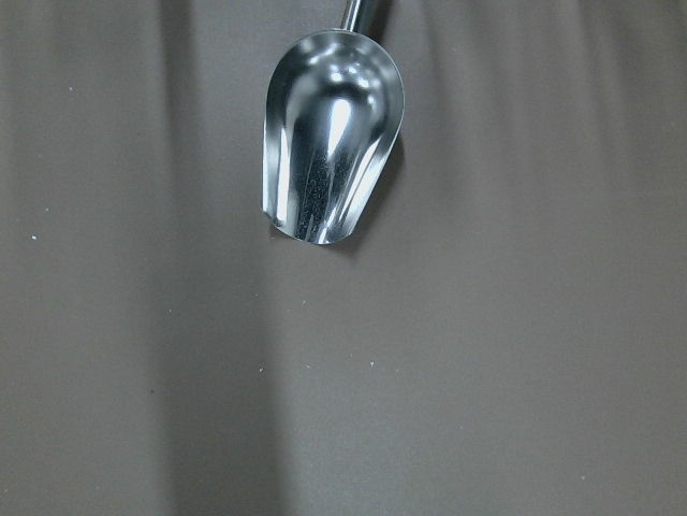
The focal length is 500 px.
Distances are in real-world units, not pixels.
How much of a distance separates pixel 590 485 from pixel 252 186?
13.31 inches

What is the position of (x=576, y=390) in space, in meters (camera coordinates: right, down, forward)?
(0.174, 0.101, 0.371)

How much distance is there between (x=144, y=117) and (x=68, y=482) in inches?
11.04

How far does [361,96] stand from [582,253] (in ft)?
0.666

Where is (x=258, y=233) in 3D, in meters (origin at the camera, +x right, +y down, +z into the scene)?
(-0.066, -0.017, 0.378)

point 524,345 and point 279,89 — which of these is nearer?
point 279,89

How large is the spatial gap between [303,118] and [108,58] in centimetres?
16.6

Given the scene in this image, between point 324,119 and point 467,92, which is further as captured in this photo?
point 467,92

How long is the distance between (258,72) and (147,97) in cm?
8.8

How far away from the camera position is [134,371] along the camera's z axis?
373 millimetres

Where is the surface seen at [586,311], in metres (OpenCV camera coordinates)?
(0.182, 0.041, 0.374)

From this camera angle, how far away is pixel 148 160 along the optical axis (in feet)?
1.251

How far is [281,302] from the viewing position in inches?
14.78

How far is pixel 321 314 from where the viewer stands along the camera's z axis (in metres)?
0.375

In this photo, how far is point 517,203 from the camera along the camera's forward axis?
0.378 meters

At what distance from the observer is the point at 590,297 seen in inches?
14.75

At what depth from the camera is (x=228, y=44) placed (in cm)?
38.6

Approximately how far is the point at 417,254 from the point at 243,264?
0.434 feet

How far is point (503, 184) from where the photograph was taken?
37.9 cm

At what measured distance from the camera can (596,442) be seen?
1.212 feet

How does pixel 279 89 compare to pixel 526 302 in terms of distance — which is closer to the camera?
pixel 279 89
